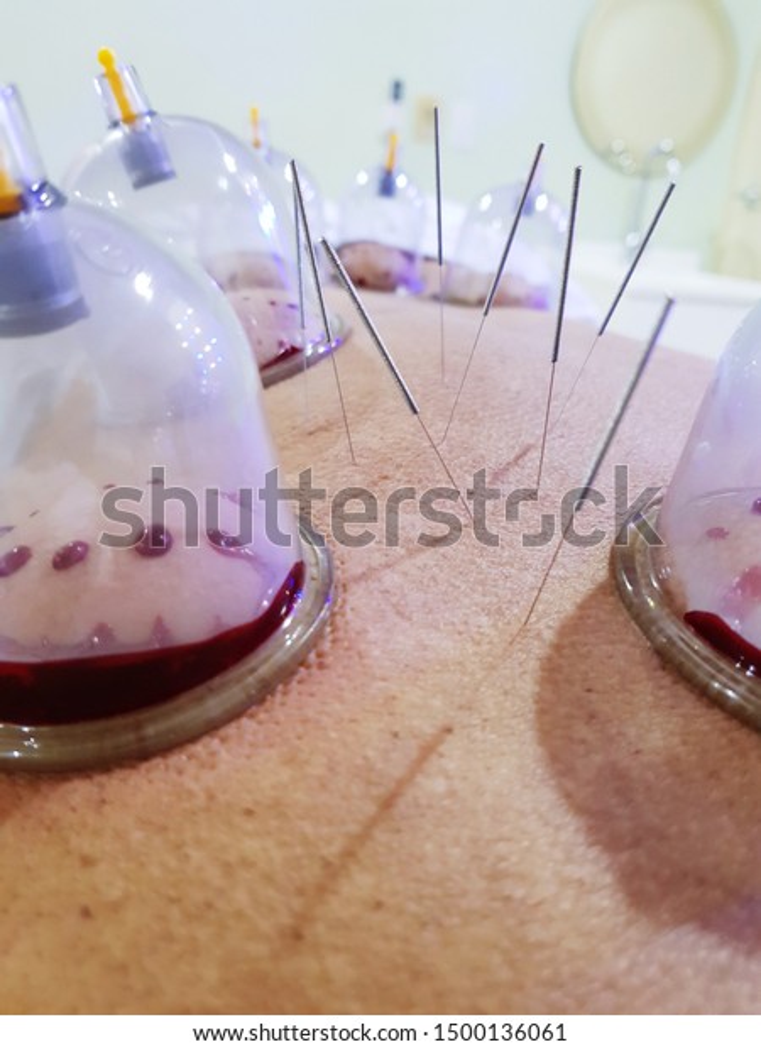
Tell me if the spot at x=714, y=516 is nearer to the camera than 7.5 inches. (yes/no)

yes

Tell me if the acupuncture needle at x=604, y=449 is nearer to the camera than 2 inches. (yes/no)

no

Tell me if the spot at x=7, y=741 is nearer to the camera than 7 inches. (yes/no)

yes

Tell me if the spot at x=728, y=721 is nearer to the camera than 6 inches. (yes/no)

yes

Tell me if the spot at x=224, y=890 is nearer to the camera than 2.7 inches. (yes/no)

no

